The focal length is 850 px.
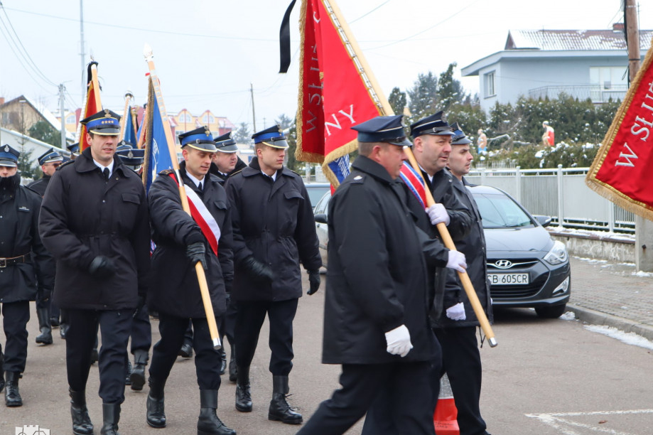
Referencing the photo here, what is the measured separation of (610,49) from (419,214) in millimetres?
48021

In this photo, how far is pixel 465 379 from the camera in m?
5.18

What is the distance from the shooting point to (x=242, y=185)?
20.7 ft

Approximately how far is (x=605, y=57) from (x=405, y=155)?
4753 centimetres

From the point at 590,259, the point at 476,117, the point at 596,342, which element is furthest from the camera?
the point at 476,117

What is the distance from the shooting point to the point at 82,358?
18.0 feet

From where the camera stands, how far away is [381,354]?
4080 millimetres

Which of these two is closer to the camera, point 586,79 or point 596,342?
point 596,342

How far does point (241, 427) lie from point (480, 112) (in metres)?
40.3

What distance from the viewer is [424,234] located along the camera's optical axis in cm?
439

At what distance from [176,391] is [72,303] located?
1.85m

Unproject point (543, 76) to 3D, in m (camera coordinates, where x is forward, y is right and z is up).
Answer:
(49.45, 12.59, 8.19)

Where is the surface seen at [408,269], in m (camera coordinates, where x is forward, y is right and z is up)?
(4.16, 0.40, -0.26)

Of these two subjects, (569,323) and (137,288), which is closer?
(137,288)

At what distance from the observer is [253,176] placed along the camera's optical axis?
6.32 metres

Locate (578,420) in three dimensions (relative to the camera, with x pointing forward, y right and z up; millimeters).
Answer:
(5922, 1760, -1416)

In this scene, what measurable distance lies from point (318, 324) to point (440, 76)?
42.7 metres

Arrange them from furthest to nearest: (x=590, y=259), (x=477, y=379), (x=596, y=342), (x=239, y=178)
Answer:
(x=590, y=259), (x=596, y=342), (x=239, y=178), (x=477, y=379)

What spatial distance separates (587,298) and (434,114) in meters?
7.26

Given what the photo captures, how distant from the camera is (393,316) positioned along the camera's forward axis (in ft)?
13.0

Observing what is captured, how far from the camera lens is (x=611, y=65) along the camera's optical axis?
48.8m

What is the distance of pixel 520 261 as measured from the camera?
10246 millimetres
